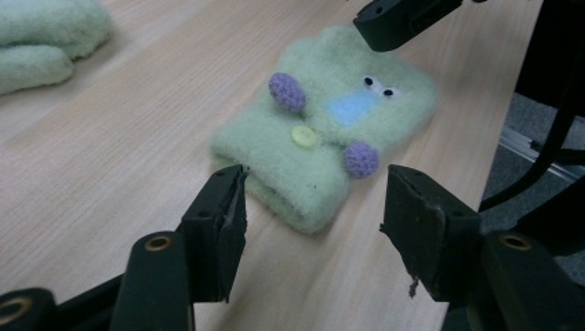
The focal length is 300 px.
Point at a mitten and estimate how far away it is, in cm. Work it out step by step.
Pixel: (324, 138)
Edge pixels: (270, 77), (376, 166)
Span in pixels = sqrt((376 - 270)^2 + (166 - 77)^2) = 138 px
Real span ≈ 5.9 cm
Depth = focal length * real span / span in pixels = 300 * 5.9 / 138 = 12.8 cm
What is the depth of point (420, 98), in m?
0.150
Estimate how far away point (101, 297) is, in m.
0.062
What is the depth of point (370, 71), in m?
0.149
